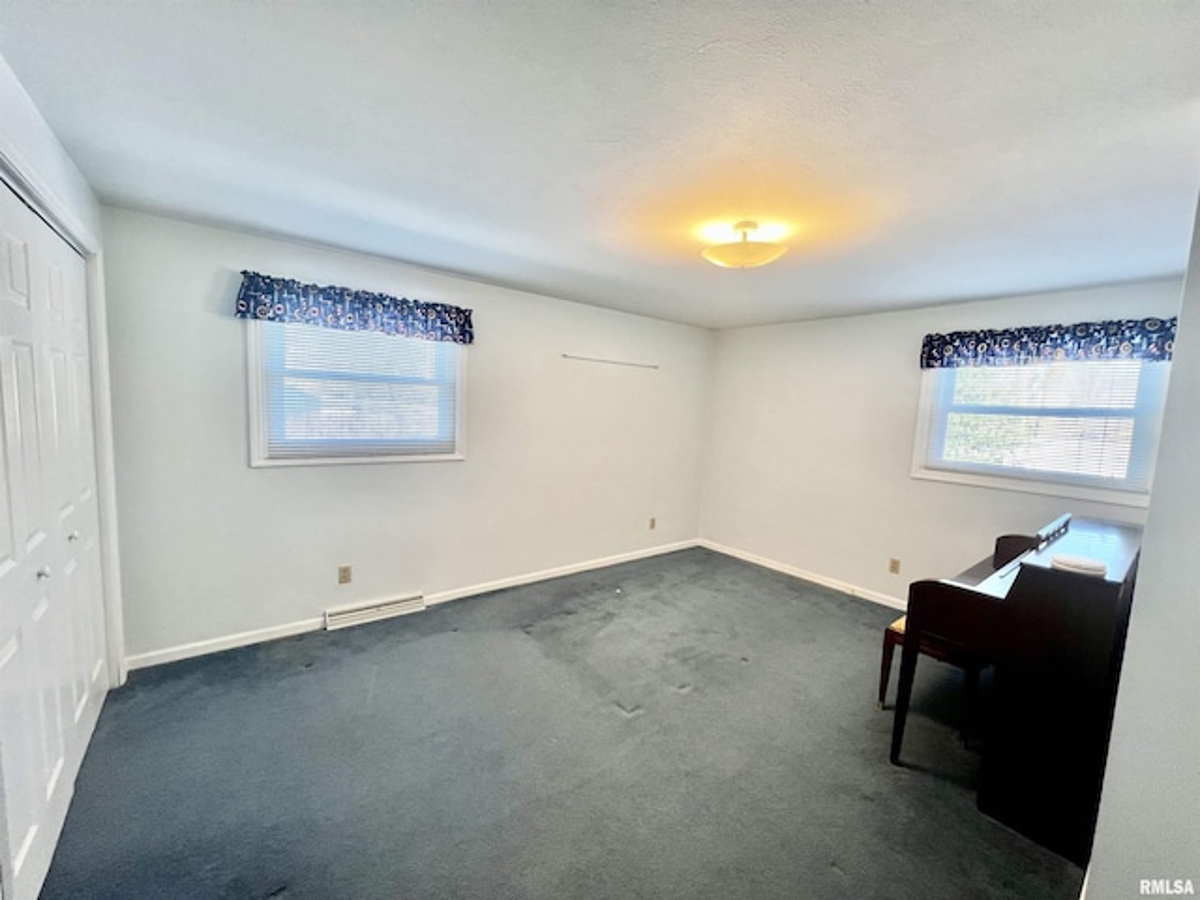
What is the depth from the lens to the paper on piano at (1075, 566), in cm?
171.9
